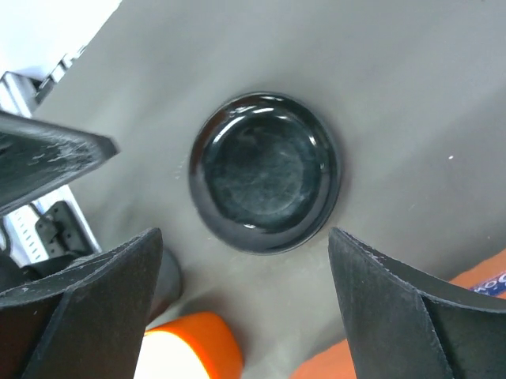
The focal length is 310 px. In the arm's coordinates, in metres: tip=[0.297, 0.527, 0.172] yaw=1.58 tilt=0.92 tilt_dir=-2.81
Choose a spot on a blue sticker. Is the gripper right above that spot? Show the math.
Blue sticker: at (494, 286)
Spot straight below the gripper: (302, 213)
Offset right in the image: about 0.122 m
Offset up in the image: about -0.031 m
Image right, in the arm's axes = (cos(yaw), sin(yaw)) = (cos(1.58), sin(1.58)) = (-0.009, 1.000)
Image up, in the arm's axes = (-sin(yaw), cos(yaw)) = (-1.000, -0.009)
Move = offset right * image right + offset up * image up = 0.122 * (-0.009, 1.000) + (-0.031) * (-1.000, -0.009) = (0.030, 0.122) m
New position = tip + move = (0.297, 0.527) + (0.030, 0.122) = (0.327, 0.649) m
Distance to move = sqrt(0.030^2 + 0.122^2) = 0.126 m
Lined up (within 0.02 m)? 0.126 >= 0.02, so no
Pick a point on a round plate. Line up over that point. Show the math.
Round plate: at (266, 162)
Spot straight below the gripper: (302, 213)
Offset right in the image: about -0.038 m
Offset up in the image: about 0.046 m
Image right, in the arm's axes = (cos(yaw), sin(yaw)) = (cos(1.58), sin(1.58)) = (-0.009, 1.000)
Image up, in the arm's axes = (-sin(yaw), cos(yaw)) = (-1.000, -0.009)
Move = offset right * image right + offset up * image up = -0.038 * (-0.009, 1.000) + 0.046 * (-1.000, -0.009) = (-0.046, -0.038) m
New position = tip + move = (0.297, 0.527) + (-0.046, -0.038) = (0.251, 0.489) m
Distance to move = sqrt((-0.046)^2 + (-0.038)^2) = 0.060 m
Lined up before moving (within 0.02 m)? 0.060 >= 0.02, so no
